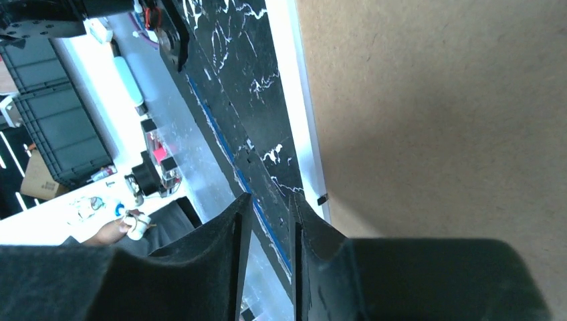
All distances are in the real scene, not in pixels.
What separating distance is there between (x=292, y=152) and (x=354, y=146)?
7.1 cm

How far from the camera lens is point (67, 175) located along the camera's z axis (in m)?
1.936

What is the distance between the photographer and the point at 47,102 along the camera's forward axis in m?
1.924

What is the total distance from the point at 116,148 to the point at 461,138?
2.273 m

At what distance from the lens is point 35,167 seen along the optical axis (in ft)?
6.605

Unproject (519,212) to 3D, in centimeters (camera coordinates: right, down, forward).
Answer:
(6.5, 1.3, 7.9)

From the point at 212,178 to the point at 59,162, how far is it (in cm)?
205.2

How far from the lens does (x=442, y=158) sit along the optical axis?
9.2 cm

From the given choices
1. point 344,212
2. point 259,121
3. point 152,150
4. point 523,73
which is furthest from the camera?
point 152,150

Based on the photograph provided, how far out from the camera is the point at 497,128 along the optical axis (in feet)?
0.244

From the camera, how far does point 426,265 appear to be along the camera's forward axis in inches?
1.26

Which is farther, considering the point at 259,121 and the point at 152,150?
the point at 152,150

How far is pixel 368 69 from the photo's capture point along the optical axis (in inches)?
3.95

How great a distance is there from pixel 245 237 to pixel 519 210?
3.68 inches

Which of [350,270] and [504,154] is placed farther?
[504,154]

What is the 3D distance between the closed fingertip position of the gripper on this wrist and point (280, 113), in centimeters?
5.9

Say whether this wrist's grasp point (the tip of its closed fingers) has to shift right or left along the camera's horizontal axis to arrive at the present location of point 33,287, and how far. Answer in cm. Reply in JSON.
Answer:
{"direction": "left", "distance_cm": 1.8}

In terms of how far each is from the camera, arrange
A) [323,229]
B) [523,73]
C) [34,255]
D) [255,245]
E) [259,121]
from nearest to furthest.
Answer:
1. [34,255]
2. [523,73]
3. [323,229]
4. [259,121]
5. [255,245]

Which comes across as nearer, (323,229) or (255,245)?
(323,229)

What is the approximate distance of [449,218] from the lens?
99 millimetres

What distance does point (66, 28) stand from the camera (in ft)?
0.855

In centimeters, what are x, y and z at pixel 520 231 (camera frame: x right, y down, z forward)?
(6.7, 1.9, 8.1)

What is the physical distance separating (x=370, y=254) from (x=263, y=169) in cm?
21.4

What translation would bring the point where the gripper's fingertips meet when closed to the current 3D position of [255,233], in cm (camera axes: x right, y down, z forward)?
(-2.6, 6.6, 19.7)

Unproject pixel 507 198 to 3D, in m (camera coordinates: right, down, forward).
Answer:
(0.062, 0.010, 0.080)

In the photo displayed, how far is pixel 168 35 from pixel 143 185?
786 mm

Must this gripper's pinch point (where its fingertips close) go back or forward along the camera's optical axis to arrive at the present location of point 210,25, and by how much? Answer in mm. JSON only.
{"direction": "forward", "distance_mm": 61}
